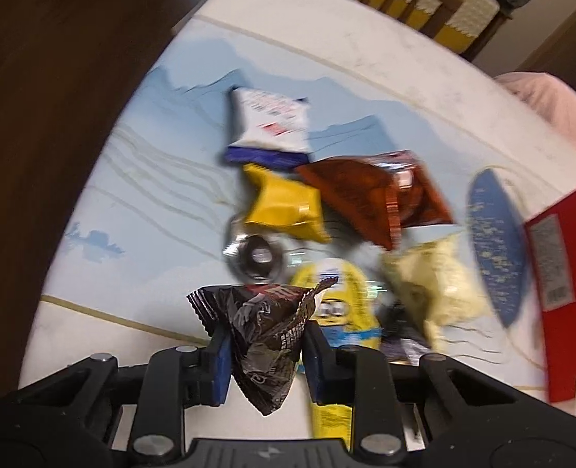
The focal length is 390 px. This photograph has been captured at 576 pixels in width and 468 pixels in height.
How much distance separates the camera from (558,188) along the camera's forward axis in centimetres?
48.4

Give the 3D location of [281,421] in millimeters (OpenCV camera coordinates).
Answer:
(-3, 107, 205)

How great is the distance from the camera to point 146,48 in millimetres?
1294

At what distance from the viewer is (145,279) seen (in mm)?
211

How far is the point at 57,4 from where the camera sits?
1.219 metres

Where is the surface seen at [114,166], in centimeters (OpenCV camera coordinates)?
(-11.2, -4.5, 23.2)

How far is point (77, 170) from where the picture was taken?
38.78 inches

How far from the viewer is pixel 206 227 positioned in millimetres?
240

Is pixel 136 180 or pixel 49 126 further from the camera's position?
pixel 49 126

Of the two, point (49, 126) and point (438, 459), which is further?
point (49, 126)

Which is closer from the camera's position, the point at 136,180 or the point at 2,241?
the point at 136,180

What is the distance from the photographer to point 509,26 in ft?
5.579

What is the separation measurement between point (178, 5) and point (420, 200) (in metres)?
1.685

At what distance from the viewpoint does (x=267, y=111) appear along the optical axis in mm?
281

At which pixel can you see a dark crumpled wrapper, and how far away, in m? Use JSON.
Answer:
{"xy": [266, 334], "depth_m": 0.131}

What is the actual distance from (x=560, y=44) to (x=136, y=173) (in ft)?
8.287

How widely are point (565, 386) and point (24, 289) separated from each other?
1050 mm

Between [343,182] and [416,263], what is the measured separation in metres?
0.074
